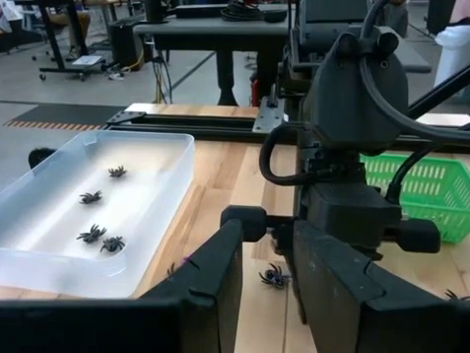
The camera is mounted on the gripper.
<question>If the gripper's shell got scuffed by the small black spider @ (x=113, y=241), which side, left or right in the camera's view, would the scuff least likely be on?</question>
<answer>right</answer>
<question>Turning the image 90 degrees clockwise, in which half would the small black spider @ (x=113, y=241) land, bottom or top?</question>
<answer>top</answer>
